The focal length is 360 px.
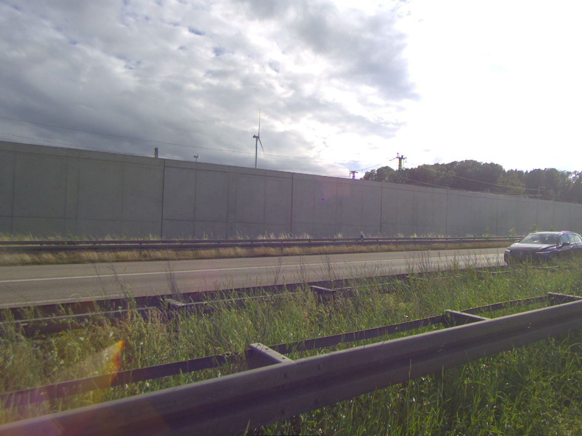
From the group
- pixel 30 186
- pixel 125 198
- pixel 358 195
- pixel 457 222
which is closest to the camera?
pixel 30 186

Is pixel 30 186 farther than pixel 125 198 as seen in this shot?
No

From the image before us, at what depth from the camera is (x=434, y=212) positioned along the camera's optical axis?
126ft

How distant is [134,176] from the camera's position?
73.9 ft

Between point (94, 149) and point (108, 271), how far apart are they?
42.3 ft

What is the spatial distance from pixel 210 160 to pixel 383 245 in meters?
13.6

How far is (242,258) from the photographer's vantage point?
16.7 meters

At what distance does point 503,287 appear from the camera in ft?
16.2

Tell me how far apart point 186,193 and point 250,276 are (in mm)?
15042

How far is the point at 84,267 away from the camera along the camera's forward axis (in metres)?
12.7

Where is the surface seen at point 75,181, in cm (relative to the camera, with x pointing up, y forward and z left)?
(207, 2085, 1260)

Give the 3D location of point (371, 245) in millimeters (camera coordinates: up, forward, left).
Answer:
(-1861, 24889, -5612)

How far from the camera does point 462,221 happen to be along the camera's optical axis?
135 ft

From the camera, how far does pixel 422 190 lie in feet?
123

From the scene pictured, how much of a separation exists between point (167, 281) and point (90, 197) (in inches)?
586

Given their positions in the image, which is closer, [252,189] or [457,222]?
[252,189]

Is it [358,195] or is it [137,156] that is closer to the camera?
[137,156]

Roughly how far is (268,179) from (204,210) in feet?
18.5

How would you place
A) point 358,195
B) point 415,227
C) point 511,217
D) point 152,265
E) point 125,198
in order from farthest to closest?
point 511,217 → point 415,227 → point 358,195 → point 125,198 → point 152,265

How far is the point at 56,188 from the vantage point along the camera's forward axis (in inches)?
801

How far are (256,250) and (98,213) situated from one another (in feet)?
32.7

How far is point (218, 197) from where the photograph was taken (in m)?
25.5

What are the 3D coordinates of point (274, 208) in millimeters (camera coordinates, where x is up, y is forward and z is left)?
(748, 27952, 1320)
